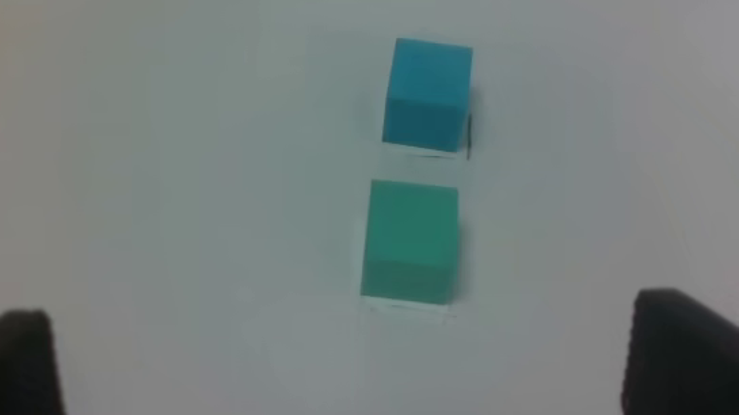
fingertips → the teal-green block at pixel (x=412, y=240) = 246 mm.
the blue block at pixel (x=427, y=88) left/right from fingers = Right by 66 mm.
the blue block at pixel (x=427, y=88) depth value = 413 mm.
